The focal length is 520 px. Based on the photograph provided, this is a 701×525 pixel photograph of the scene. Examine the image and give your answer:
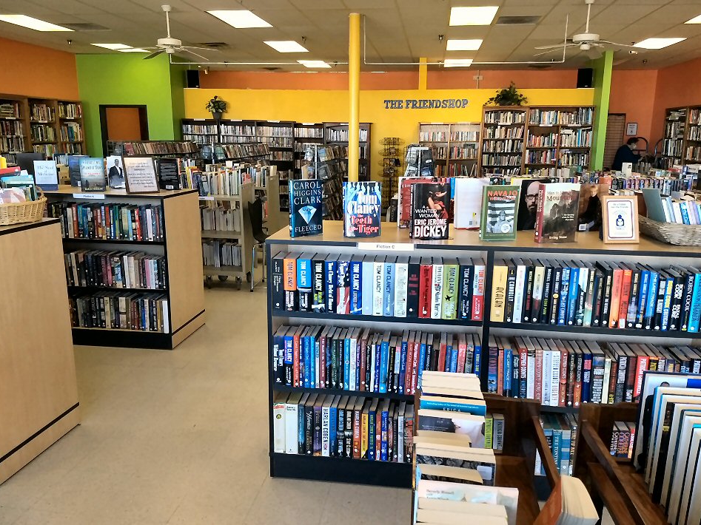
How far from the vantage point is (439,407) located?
149 centimetres

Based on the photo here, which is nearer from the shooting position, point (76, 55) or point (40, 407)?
point (40, 407)

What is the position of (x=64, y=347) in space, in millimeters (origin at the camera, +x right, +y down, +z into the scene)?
(-1773, 525, 3211)

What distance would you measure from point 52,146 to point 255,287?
7.08 meters

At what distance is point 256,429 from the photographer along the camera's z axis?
3.30 metres

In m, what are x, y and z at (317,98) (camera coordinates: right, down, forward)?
(-0.79, -3.99, 12.62)

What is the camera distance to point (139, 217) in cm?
439

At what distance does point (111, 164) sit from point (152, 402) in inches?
84.7

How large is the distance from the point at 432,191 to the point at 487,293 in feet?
1.79

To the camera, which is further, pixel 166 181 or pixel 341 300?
pixel 166 181

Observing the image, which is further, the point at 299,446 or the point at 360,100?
the point at 360,100

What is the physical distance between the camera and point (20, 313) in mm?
2859

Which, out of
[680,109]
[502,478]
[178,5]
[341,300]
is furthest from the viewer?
[680,109]

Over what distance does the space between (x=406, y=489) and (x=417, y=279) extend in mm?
1137

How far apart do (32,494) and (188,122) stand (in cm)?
1111

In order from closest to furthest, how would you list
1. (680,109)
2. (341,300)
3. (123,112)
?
(341,300)
(680,109)
(123,112)

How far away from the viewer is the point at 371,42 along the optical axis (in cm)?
995

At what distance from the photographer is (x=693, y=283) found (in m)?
2.29

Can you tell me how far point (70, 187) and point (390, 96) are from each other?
28.9ft

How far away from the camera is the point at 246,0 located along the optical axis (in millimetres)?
6965

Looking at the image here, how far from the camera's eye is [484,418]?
56.5 inches

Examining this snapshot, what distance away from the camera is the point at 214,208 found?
21.2 ft

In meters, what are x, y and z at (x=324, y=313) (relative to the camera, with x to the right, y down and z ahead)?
(-0.13, 0.25, 2.58)
